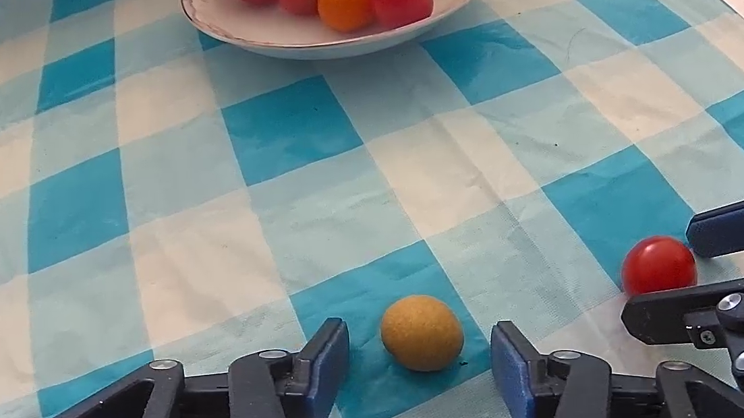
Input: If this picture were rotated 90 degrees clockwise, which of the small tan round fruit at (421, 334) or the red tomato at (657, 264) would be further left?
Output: the small tan round fruit
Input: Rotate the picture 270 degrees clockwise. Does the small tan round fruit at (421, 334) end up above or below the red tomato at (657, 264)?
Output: below
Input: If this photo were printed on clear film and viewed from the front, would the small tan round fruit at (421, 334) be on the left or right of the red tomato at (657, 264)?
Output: left
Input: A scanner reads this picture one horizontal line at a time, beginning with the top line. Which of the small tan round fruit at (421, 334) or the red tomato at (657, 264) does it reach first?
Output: the red tomato
